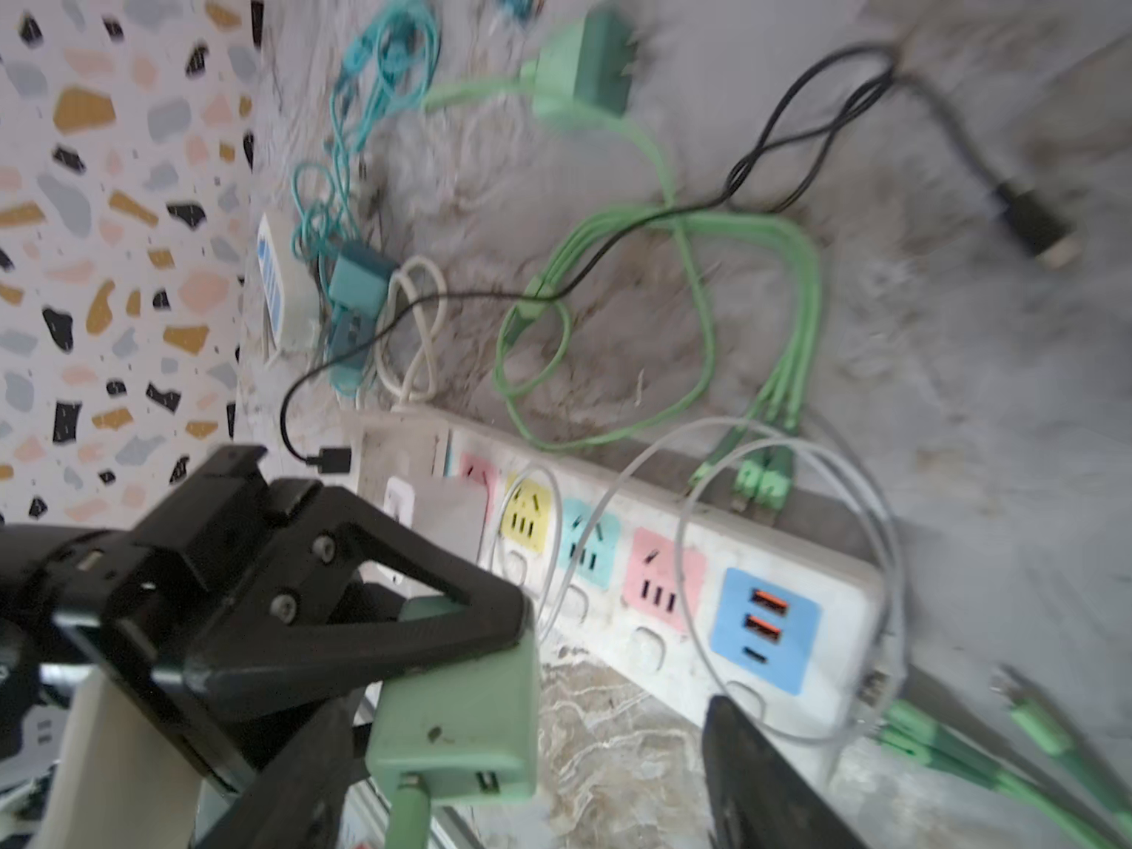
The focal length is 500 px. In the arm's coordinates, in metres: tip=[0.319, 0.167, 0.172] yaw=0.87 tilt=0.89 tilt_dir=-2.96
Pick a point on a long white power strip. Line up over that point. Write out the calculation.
Long white power strip: at (658, 594)
Going straight down, the gripper lands at: (760, 602)
Offset right in the picture ≈ -0.042 m
Offset up in the picture ≈ -0.004 m
Picture right, in the arm's axes = (cos(yaw), sin(yaw)) = (cos(0.87), sin(0.87)) = (0.645, 0.764)
Picture up, in the arm's axes = (-sin(yaw), cos(yaw)) = (-0.764, 0.645)
Move = offset right × picture right + offset up × picture up = -0.042 × (0.645, 0.764) + (-0.004) × (-0.764, 0.645) = (-0.024, -0.035) m
Target = tip + move = (0.319, 0.167) + (-0.024, -0.035) = (0.295, 0.132) m
Length of the move = √((-0.024)² + (-0.035)²) = 0.042 m
Lined up to begin with (within 0.02 m)? 0.042 ≥ 0.02, so no
